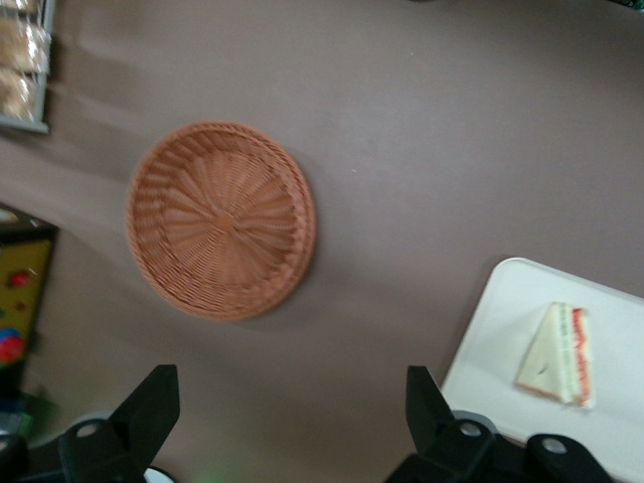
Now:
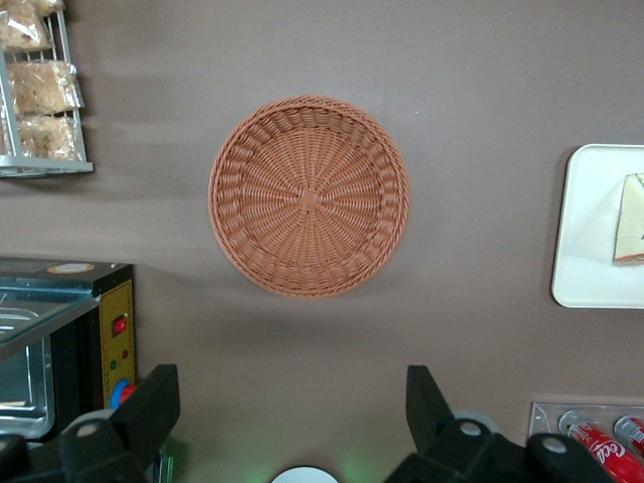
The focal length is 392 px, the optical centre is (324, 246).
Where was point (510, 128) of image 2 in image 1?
[444, 215]
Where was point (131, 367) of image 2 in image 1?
[26, 321]
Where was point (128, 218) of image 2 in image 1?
[66, 185]
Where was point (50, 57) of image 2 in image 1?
[33, 21]
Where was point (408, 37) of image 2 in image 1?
[365, 95]
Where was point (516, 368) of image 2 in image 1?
[384, 455]
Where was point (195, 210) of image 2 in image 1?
[125, 197]
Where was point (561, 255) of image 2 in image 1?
[462, 359]
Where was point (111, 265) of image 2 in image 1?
[34, 222]
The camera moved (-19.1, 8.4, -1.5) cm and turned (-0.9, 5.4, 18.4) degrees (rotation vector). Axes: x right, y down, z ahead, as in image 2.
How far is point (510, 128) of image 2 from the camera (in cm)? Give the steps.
Same point in image 1: (444, 215)
Lens distortion: small
Without the rotation = (444, 215) rotated by (0.9, -5.4, -18.4) degrees = (389, 180)
Parallax in x = 389 − 510 = -121 px
Pixels from centre = 389 − 324 = 65 px
Depth = (focal length × move right − pixels from centre × move ahead) / parallax = (392 × (-19.1) − 65 × (-1.5)) / (-121) = (-7487.2 − (-97.5)) / (-121) = -7389.7 / (-121) = 61.1 cm
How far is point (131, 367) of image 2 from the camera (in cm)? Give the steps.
Same point in image 1: (26, 321)
Lens distortion: small
Without the rotation = (26, 321) rotated by (0.9, -5.4, -18.4) degrees = (8, 423)
Parallax in x = 8 − 131 = -123 px
Pixels from centre = 8 − 324 = -316 px
Depth = (focal length × move right − pixels from centre × move ahead) / parallax = (392 × (-19.1) − (-316) × (-1.5)) / (-123) = (-7487.2 − 474) / (-123) = -7961.2 / (-123) = 64.7 cm
